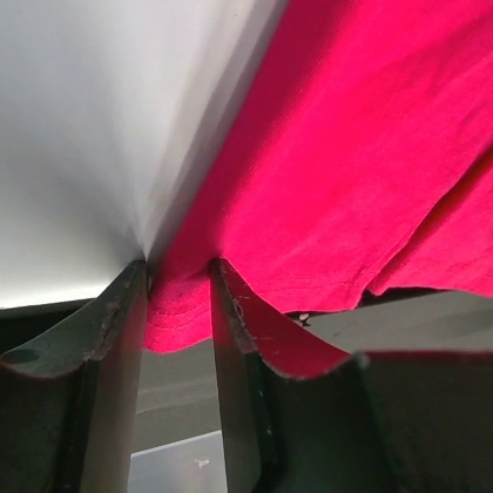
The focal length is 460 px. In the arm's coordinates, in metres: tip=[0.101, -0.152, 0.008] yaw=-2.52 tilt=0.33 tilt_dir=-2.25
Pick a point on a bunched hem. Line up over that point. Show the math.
Bunched hem: pixel (180, 317)
Going straight down, the gripper lands at: (173, 263)
Error right in the picture ≈ -0.001 m
Error up in the picture ≈ -0.022 m
Picture right, in the arm's axes = (cos(yaw), sin(yaw)) = (cos(-2.52), sin(-2.52)) = (-0.813, -0.582)
Picture up, in the arm's axes = (-sin(yaw), cos(yaw)) = (0.582, -0.813)
Move = error right × picture right + error up × picture up = -0.001 × (-0.813, -0.582) + (-0.022) × (0.582, -0.813) = (-0.012, 0.018) m
Target = tip + move = (0.101, -0.152) + (-0.012, 0.018) = (0.089, -0.134) m
Distance to move = √((-0.012)² + 0.018²) = 0.022 m
Lined up already (within 0.02 m)? 0.022 ≥ 0.02, so no
